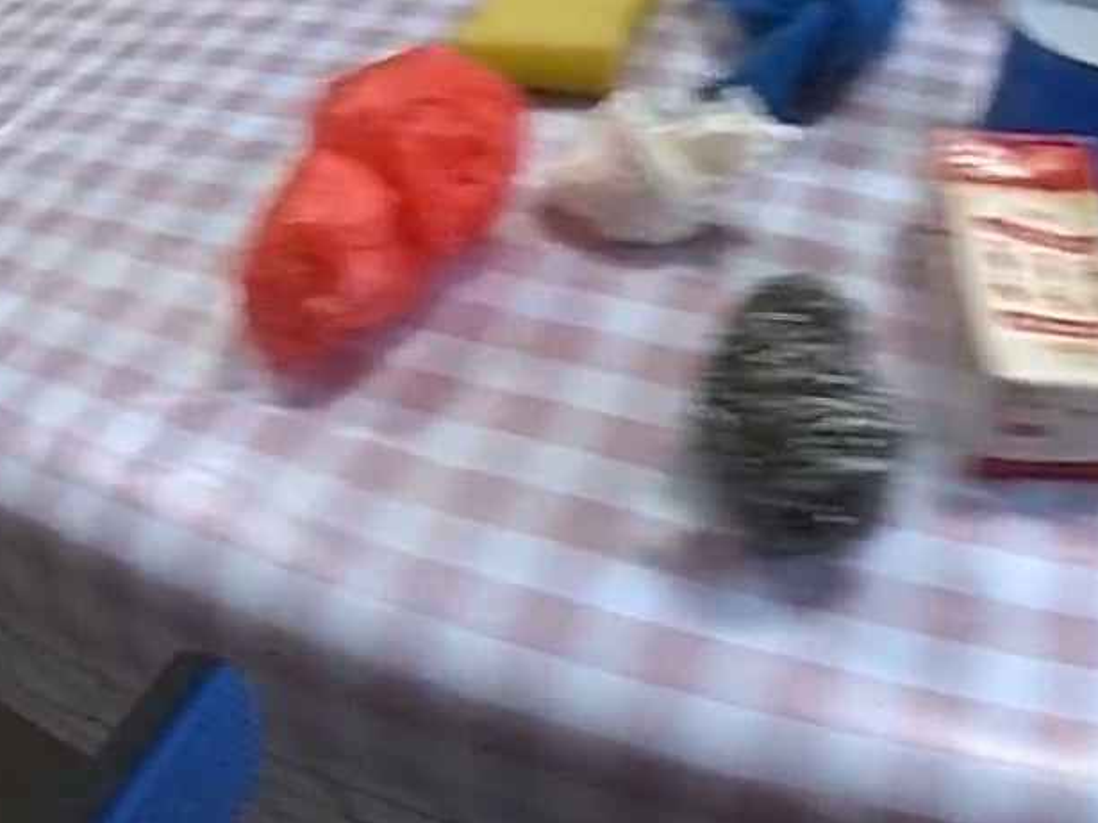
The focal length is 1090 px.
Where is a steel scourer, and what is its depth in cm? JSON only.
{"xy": [793, 432], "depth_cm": 22.9}
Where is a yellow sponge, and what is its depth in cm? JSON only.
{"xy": [566, 9], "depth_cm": 40.1}
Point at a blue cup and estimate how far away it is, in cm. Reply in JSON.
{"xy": [1093, 81], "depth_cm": 32.9}
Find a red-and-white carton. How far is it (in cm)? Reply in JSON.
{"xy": [1048, 304], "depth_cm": 27.1}
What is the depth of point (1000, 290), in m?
0.273
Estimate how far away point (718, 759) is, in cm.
21.9
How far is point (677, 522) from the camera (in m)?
0.261
